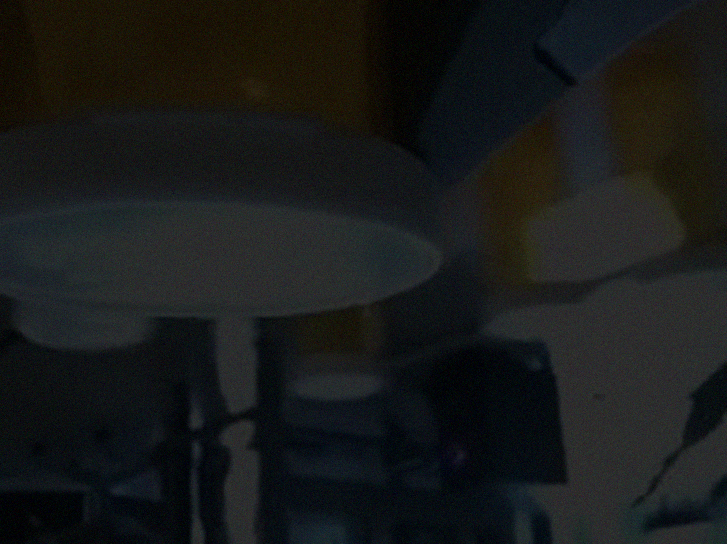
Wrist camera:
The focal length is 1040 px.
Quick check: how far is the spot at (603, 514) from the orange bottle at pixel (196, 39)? ~447 centimetres.
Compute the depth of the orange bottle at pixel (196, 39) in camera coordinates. ~9 centimetres.
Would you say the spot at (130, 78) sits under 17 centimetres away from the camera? Yes.
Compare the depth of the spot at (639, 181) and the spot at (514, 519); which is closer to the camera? The spot at (639, 181).
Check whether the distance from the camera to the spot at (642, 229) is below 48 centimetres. Yes.
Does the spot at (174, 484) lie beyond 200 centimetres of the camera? Yes.
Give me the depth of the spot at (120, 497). ~433 centimetres.
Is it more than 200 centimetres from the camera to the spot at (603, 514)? Yes.
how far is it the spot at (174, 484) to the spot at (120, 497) ~51 centimetres.
